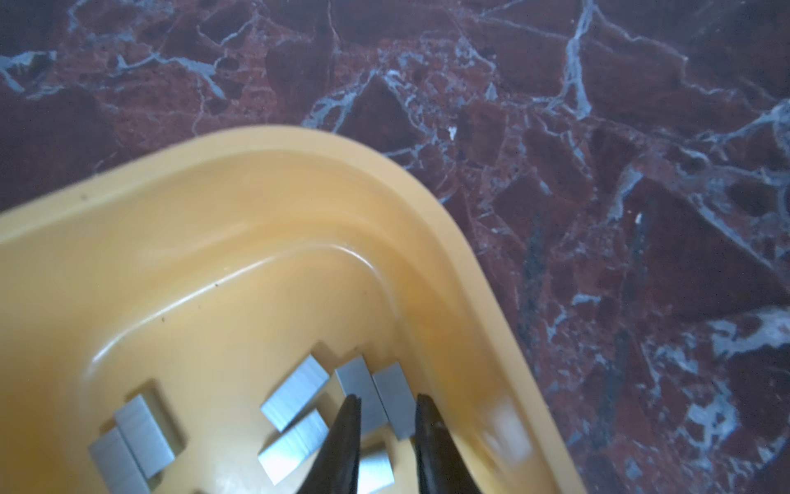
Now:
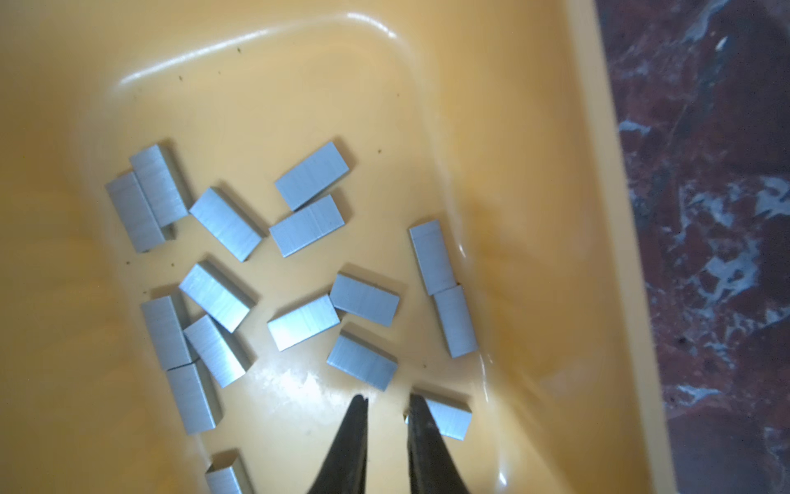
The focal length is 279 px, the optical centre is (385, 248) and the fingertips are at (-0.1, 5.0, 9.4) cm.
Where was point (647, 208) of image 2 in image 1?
[618, 369]
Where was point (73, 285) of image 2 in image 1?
out of view
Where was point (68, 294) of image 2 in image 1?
out of view
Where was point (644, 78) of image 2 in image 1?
[584, 256]
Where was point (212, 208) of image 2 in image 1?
[199, 448]
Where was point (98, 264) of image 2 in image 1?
out of view
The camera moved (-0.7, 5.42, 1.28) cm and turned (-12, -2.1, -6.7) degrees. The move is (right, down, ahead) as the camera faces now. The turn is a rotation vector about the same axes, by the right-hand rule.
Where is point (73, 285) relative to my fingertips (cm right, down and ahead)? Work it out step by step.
Same point in image 1: out of view, so can't triangulate
Estimated depth: about 9.4 cm
Right of the camera = (x - centre x) * depth / focal length = (73 - 385) * 9.4 / 279 = -10.5 cm
Down from the camera = (y - centre y) * depth / focal length = (285 - 248) * 9.4 / 279 = 1.2 cm
From the fingertips = (right, down, depth) - fingertips = (-10.5, 1.2, 9.4) - (-0.1, 5.0, 9.4) = (-10.4, -3.8, 0.0) cm
Between the fingers? no
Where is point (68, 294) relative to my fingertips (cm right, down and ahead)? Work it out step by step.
Same point in image 1: out of view, so can't triangulate
Estimated depth: about 9.1 cm
Right of the camera = (x - centre x) * depth / focal length = (68 - 385) * 9.1 / 279 = -10.3 cm
Down from the camera = (y - centre y) * depth / focal length = (294 - 248) * 9.1 / 279 = 1.5 cm
From the fingertips = (right, down, depth) - fingertips = (-10.3, 1.5, 9.1) - (-0.1, 5.0, 9.4) = (-10.2, -3.5, -0.3) cm
Between the fingers? no
